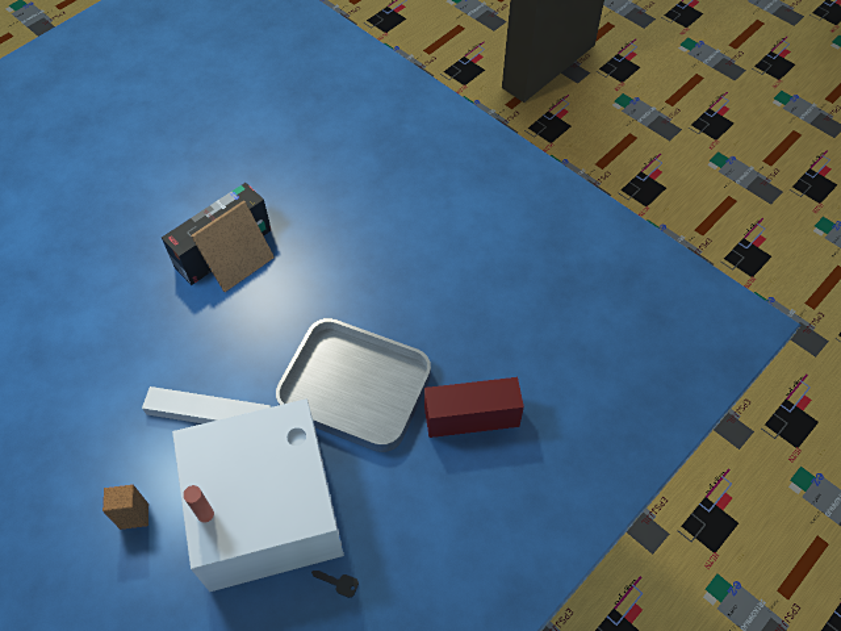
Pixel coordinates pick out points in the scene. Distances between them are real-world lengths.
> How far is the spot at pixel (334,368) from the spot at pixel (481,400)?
17 centimeters
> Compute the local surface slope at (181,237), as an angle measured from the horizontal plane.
0°
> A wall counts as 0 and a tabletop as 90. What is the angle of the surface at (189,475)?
90°
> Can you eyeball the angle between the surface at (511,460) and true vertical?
90°
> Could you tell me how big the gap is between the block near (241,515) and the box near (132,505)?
5 centimeters
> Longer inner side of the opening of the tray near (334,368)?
13 centimeters
